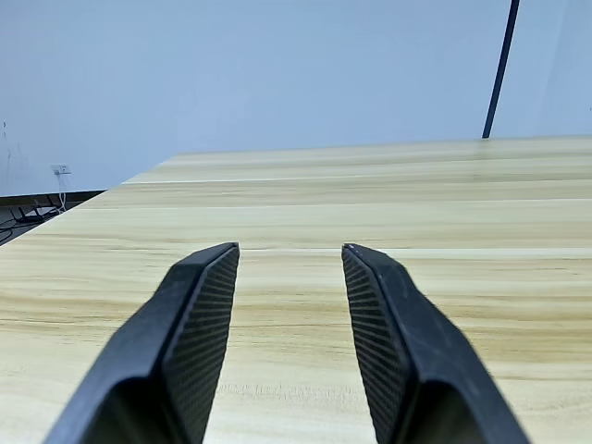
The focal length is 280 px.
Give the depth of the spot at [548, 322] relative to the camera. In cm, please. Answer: ~20.5 centimeters
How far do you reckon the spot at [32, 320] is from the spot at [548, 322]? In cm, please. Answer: ~42.0 centimeters
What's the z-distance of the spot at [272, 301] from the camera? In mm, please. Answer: ~245 millimeters
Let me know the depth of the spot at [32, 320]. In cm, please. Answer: ~24.4 centimeters
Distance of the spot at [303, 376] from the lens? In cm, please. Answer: ~18.2 centimeters
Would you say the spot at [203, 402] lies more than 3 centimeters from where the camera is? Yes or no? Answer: Yes
